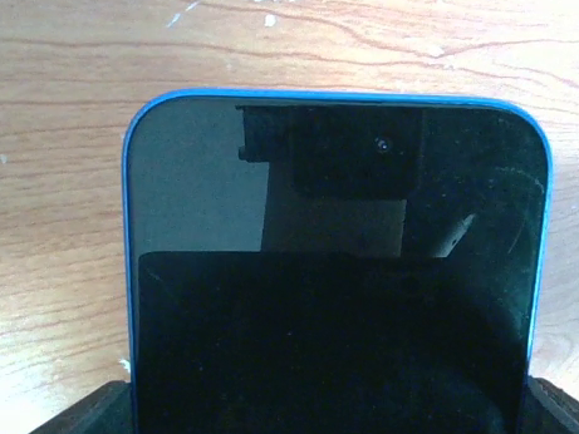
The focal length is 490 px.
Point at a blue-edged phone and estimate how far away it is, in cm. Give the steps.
Position in the image: (334, 248)
Opposite edges: (129, 310), (534, 310)
Size in pixels = 534 − 129 = 405 px
Physical size ≈ 7.2 cm
Depth = focal length × physical size / size in pixels = 490 × 7.2 / 405 = 8.7 cm
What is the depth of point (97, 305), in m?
0.158
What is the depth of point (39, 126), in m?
0.147
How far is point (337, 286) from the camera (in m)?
0.086
